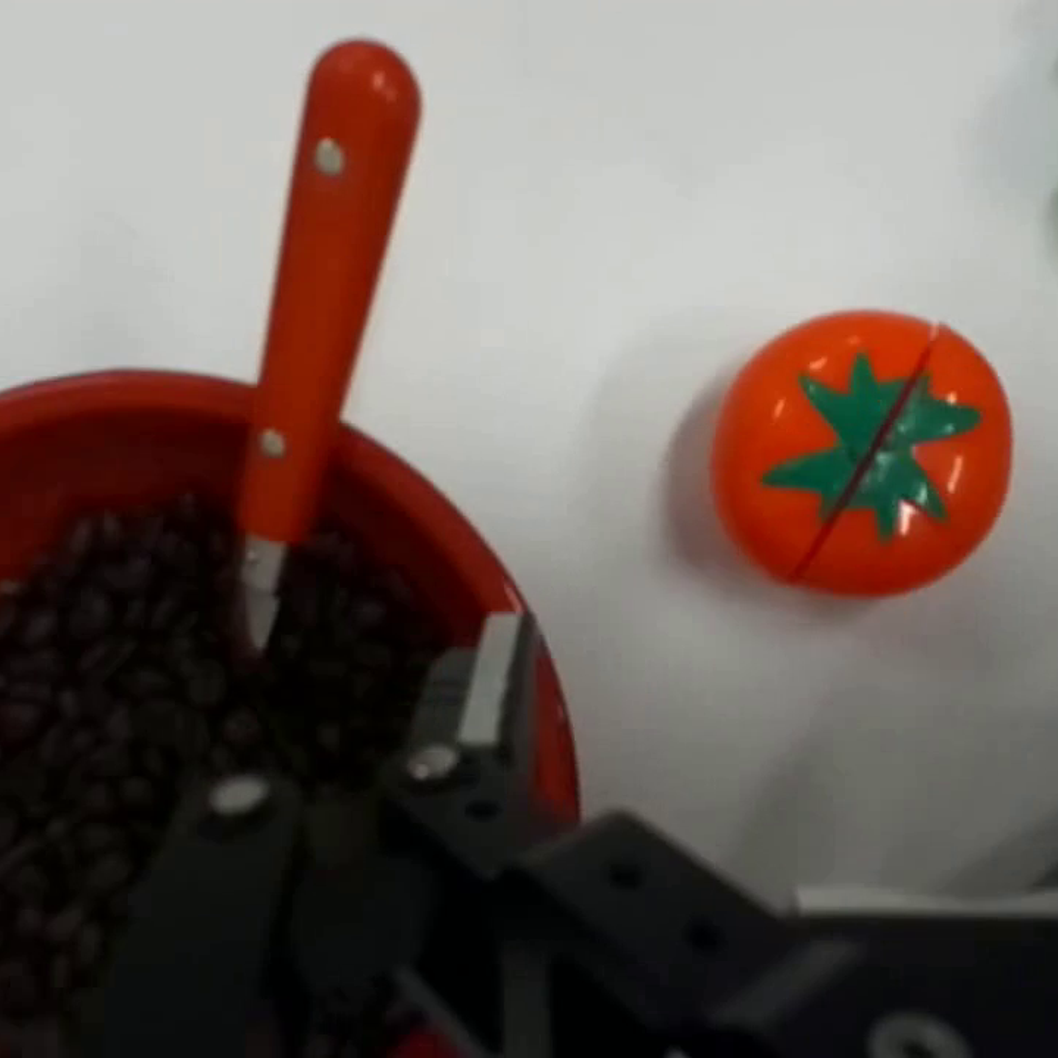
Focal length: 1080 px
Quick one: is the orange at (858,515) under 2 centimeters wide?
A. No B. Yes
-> A.
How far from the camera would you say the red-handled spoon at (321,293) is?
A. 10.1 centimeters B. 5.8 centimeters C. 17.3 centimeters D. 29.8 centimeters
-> C.
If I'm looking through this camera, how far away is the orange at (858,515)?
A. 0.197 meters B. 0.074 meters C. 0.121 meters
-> A.
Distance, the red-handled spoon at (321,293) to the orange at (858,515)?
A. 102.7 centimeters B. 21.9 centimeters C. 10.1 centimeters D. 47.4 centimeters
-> C.
